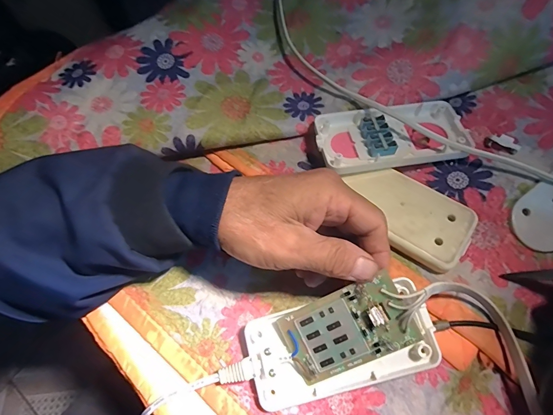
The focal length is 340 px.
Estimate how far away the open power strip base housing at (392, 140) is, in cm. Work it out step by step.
Edges: (317, 148), (467, 130)
Real size ≈ 12.8 cm
Size in pixels = √((467 − 317)² + (148 − 130)²) = 151 px
Distance = focal length × real size / size in pixels = 340 × 12.8 / 151 = 28.8 cm
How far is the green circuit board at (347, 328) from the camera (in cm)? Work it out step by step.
Edges: (283, 342), (397, 290)
Real size ≈ 8.4 cm
Size in pixels = √((397 − 283)² + (342 − 290)²) = 125 px
Distance = focal length × real size / size in pixels = 340 × 8.4 / 125 = 22.8 cm
